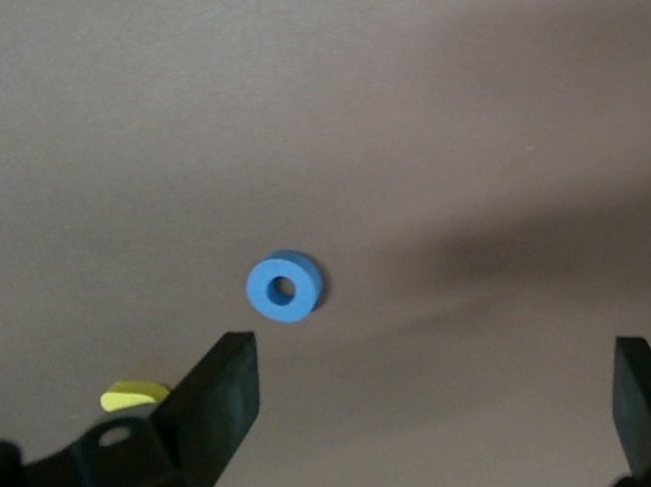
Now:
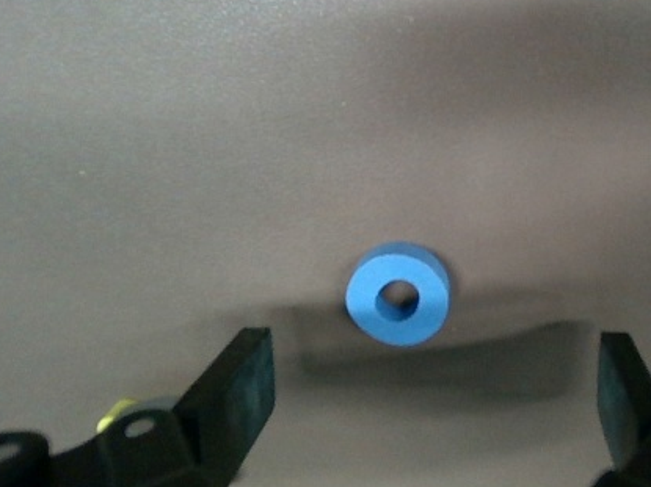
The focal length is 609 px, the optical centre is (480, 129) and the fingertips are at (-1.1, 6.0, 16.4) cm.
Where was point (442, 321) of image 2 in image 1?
[314, 303]
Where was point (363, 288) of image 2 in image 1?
[256, 284]
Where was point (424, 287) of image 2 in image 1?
[296, 279]
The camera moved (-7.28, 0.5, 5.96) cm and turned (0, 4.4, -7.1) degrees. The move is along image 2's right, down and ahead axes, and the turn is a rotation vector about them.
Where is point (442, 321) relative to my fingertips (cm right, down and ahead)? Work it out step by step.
In image 1: (314, 303)
Lens distortion: small
Corrected for the turn = (314, 303) rotated by (0, -4.4, 7.1) degrees = (242, 282)
Shift in x = 242 − 442 = -200 px
Pixels from centre = 242 − 480 = -238 px
Depth = (focal length × move right − pixels from centre × move ahead) / shift = (609 × (-7.28) − (-238) × 5.96) / (-200) = (-4433.52 − (-1418.48)) / (-200) = -3015.04 / (-200) = 15.1 cm
Right of the camera = (x − centre x) × depth / focal length = (442 − 480) × 15.1 / 609 = -0.9 cm
Down from the camera = (y − centre y) × depth / focal length = (321 − 129) × 15.1 / 609 = 4.8 cm
Offset = (right, down, depth) − fingertips = (-0.9, 4.8, 15.1) − (-1.1, 6.0, 16.4) = (0.2, -1.2, -1.3) cm
Between the fingers? maybe
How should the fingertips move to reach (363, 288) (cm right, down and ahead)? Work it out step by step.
In image 1: (256, 284)
Lens distortion: small
Corrected for the turn = (256, 284) rotated by (0, -4.4, 7.1) degrees = (183, 256)
Shift in x = 183 − 363 = -180 px
Pixels from centre = 183 − 480 = -297 px
Depth = (focal length × move right − pixels from centre × move ahead) / shift = (609 × (-7.28) − (-297) × 5.96) / (-180) = (-4433.52 − (-1770.12)) / (-180) = -2663.4 / (-180) = 14.8 cm
Right of the camera = (x − centre x) × depth / focal length = (363 − 480) × 14.8 / 609 = -2.8 cm
Down from the camera = (y − centre y) × depth / focal length = (288 − 129) × 14.8 / 609 = 3.9 cm
Offset = (right, down, depth) − fingertips = (-2.8, 3.9, 14.8) − (-1.1, 6.0, 16.4) = (-1.7, -2.1, -1.6) cm
Between the fingers? no
